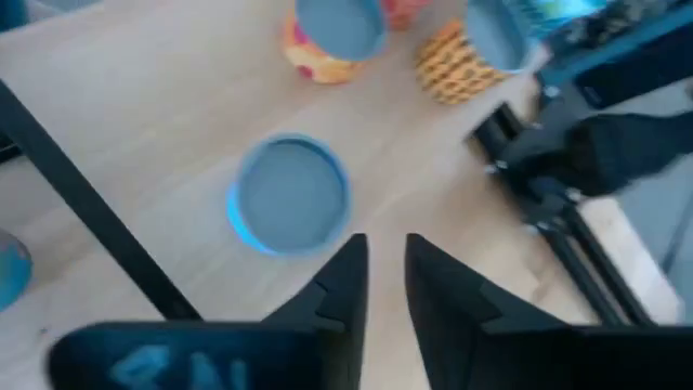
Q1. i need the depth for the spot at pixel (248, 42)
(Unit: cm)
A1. 22.4 centimeters.

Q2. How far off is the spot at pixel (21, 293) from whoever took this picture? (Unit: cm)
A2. 26.7 centimeters.

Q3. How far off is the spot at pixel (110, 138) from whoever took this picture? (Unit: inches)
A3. 7.1 inches.

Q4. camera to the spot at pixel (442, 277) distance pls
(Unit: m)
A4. 0.074 meters.

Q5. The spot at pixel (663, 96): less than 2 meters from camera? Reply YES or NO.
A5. NO.

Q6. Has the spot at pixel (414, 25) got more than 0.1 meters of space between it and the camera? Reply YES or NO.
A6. YES.

